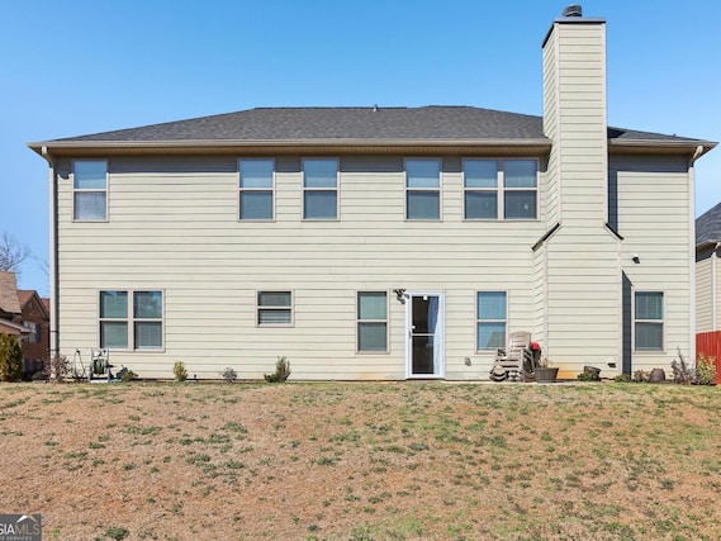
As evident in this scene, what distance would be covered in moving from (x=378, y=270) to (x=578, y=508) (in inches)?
325

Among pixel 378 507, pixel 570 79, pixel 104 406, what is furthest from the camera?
pixel 570 79

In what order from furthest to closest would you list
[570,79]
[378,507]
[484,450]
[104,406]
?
1. [570,79]
2. [104,406]
3. [484,450]
4. [378,507]

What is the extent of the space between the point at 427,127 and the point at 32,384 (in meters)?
10.6

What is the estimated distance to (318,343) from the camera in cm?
1512

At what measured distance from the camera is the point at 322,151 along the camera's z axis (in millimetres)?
15344

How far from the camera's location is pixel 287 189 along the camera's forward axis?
1538cm

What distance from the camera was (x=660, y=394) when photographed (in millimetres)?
12171

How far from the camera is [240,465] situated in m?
8.71

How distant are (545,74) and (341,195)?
567 centimetres

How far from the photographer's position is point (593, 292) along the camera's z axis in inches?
565

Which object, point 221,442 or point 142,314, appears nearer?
point 221,442

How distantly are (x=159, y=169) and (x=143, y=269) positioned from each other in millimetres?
2361

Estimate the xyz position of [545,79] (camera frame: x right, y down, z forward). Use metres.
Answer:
(4.40, -4.55, 15.70)

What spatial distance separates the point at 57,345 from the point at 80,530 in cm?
902

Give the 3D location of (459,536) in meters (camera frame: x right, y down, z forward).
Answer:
(1.07, 2.88, 7.15)

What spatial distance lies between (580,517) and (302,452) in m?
3.69

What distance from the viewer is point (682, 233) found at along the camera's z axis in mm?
15288

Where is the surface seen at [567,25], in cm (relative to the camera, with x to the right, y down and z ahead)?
(461, -546, 1475)

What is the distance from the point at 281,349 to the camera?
1514 cm

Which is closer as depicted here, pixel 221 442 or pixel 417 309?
pixel 221 442

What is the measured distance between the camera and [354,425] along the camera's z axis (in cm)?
1017

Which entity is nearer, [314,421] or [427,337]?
[314,421]
